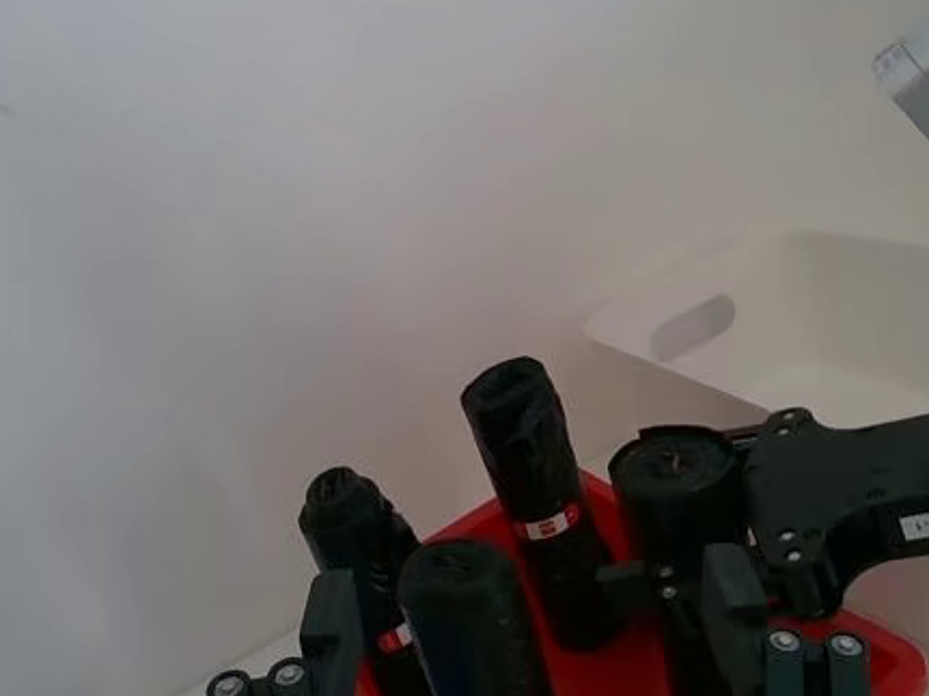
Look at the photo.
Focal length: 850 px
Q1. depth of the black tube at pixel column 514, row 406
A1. Depth: 0.394 m.

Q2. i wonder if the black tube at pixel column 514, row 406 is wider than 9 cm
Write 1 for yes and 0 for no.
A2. 0

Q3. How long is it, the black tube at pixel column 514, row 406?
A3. Approximately 0.155 m.

